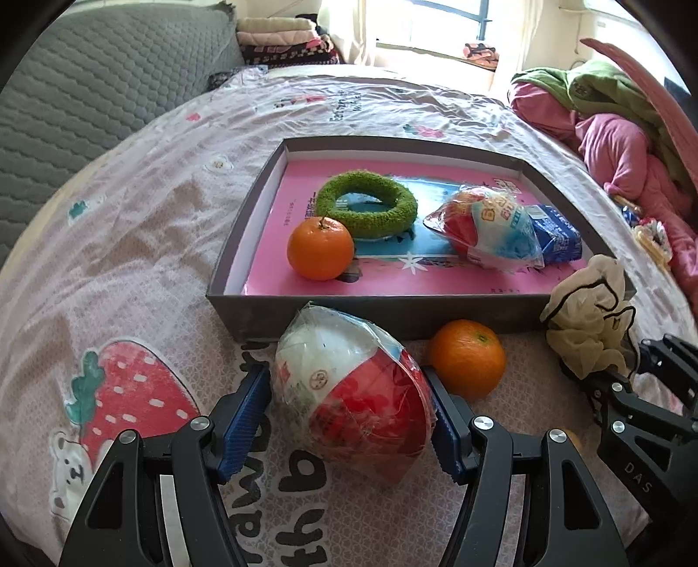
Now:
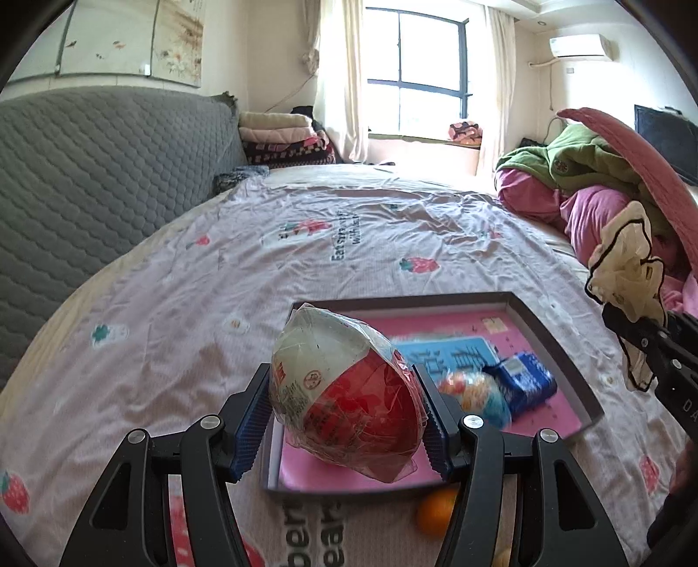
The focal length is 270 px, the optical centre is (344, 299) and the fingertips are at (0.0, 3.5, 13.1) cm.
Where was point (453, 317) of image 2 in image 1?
[461, 171]
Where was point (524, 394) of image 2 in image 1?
[550, 237]
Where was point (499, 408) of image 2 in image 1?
[528, 229]
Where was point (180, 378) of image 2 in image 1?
[148, 217]
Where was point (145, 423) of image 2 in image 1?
[104, 270]
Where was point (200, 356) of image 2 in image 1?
[173, 195]
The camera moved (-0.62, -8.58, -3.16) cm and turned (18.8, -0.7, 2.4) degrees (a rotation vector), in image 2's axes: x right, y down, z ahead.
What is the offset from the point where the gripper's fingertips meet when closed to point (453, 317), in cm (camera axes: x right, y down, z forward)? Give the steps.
Match in image 1: (461, 171)
Lens distortion: too large to triangulate
Estimated depth ≈ 33.5 cm
Right of the camera ≈ 14.3 cm
Down from the camera ≈ 2.4 cm
Offset = (right, down, depth) − fingertips = (14.3, 2.4, 33.5) − (0.0, 3.5, 13.1) = (14.3, -1.1, 20.4) cm
Would closing now pinch that exact spot? no
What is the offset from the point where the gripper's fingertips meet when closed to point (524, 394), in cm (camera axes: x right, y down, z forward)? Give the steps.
Match in image 1: (550, 237)
Lens distortion: too large to triangulate
Estimated depth ≈ 19.4 cm
Right of the camera ≈ 16.3 cm
Down from the camera ≈ 8.6 cm
Offset = (right, down, depth) − fingertips = (16.3, 8.6, 19.4) − (0.0, 3.5, 13.1) = (16.3, 5.1, 6.3) cm
Would closing now pinch that exact spot? no
